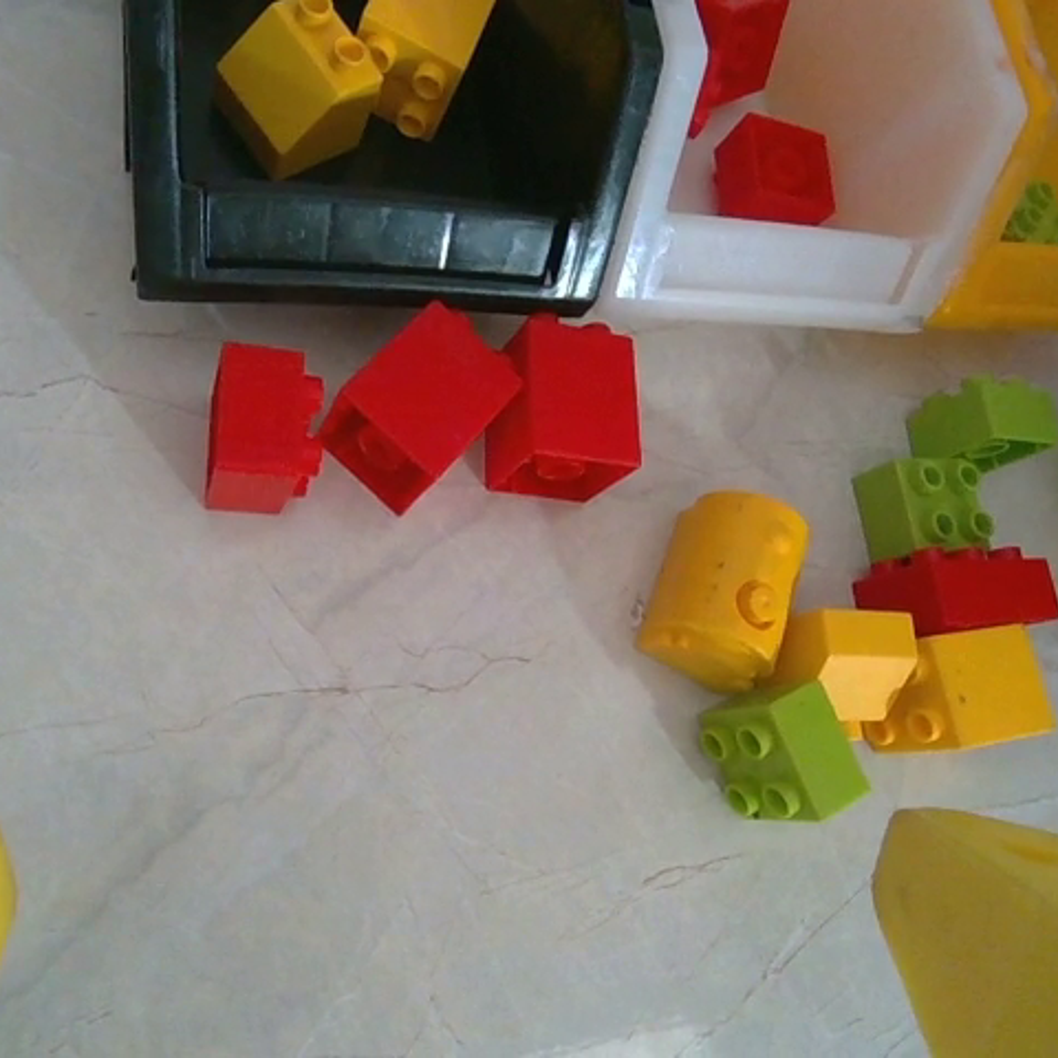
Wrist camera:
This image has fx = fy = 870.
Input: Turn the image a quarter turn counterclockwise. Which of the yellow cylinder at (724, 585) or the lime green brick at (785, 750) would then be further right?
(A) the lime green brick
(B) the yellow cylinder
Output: A
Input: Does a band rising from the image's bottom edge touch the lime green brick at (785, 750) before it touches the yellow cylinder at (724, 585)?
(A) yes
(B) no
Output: A
